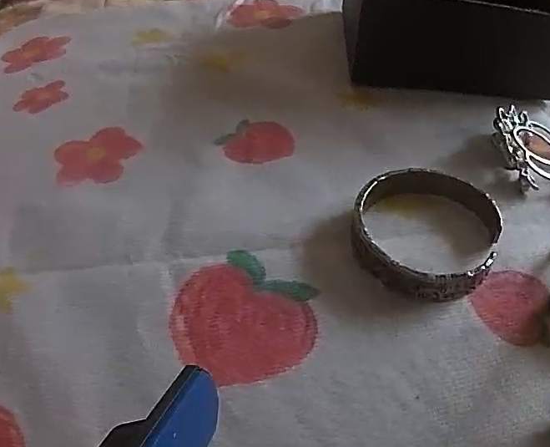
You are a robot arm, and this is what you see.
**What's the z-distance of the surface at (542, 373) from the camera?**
around 14.5 cm

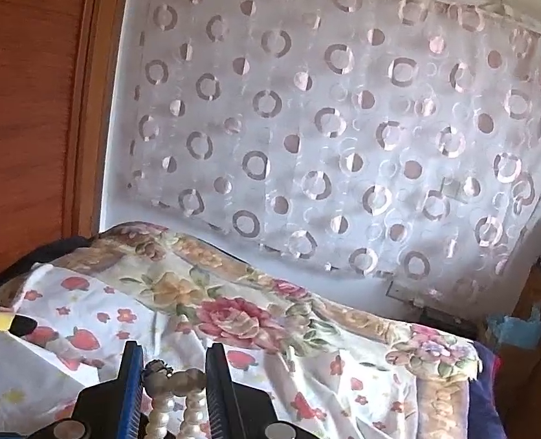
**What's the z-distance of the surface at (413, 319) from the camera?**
around 202.4 cm

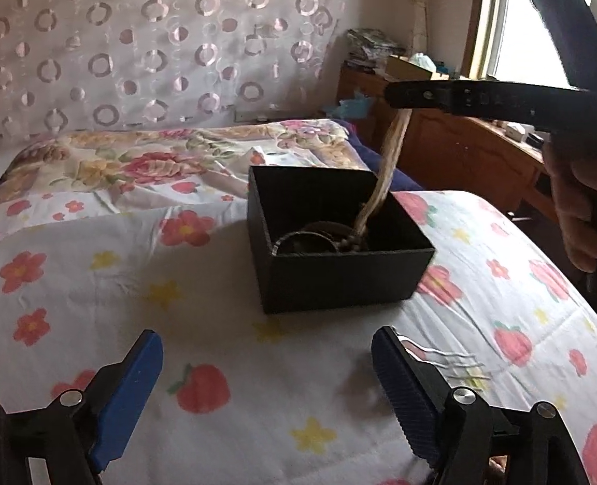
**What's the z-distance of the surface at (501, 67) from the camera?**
around 148.7 cm

